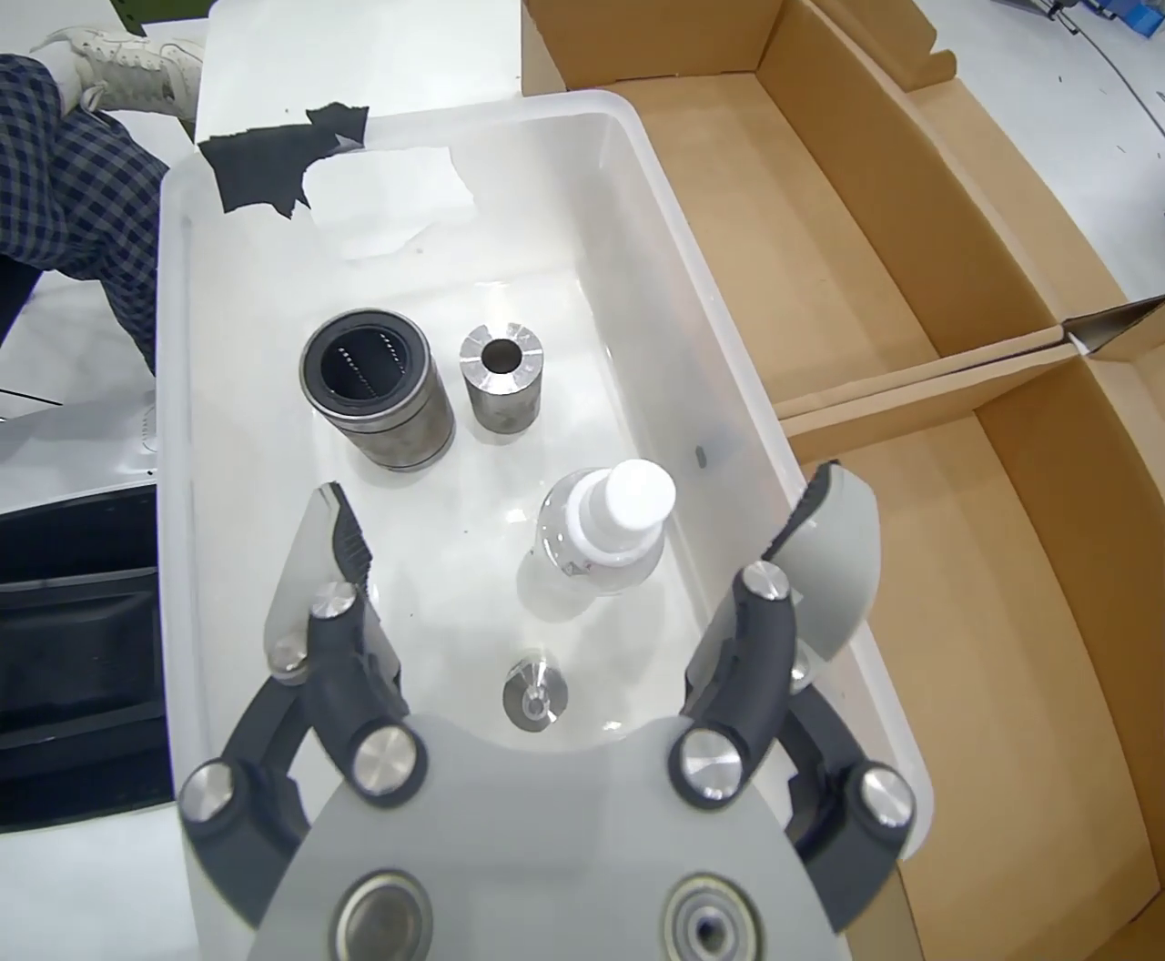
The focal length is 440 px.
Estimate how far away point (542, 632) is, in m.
0.211
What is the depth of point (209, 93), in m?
0.305
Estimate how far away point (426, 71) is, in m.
0.325
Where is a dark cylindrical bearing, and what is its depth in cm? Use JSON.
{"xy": [369, 375], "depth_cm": 20.1}
